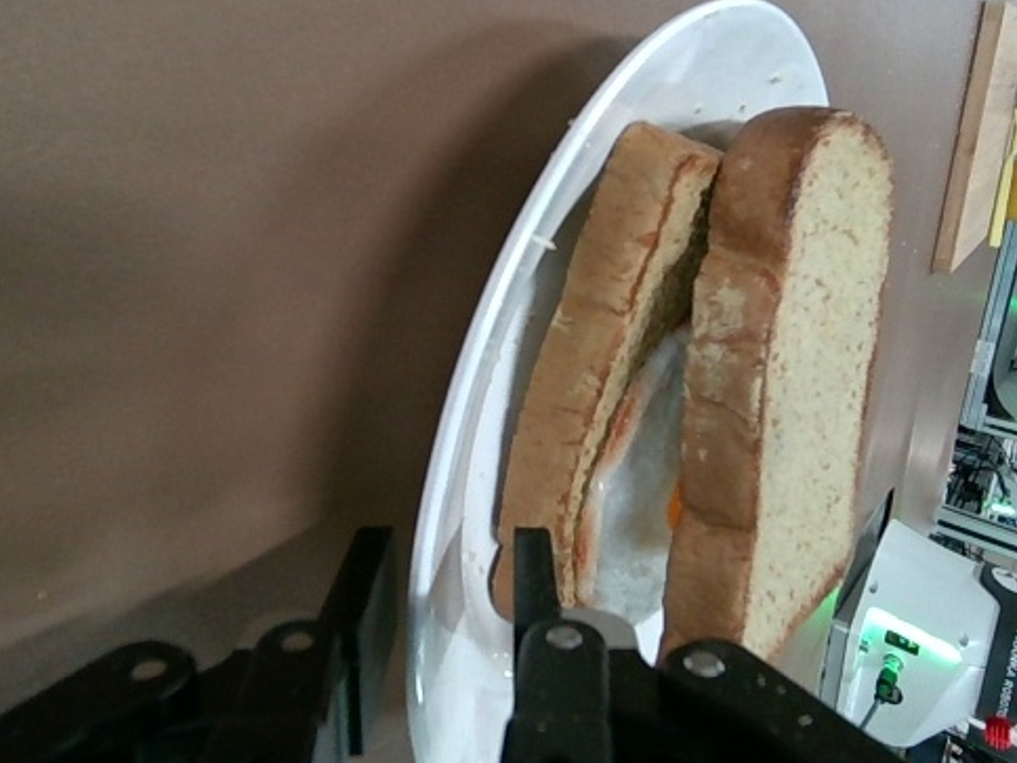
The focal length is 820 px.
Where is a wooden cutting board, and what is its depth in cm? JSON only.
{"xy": [1005, 26], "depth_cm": 68.9}
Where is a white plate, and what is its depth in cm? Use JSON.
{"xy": [734, 59], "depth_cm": 20.1}
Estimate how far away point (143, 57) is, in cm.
10.9
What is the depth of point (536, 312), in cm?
17.5
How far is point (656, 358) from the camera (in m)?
0.181
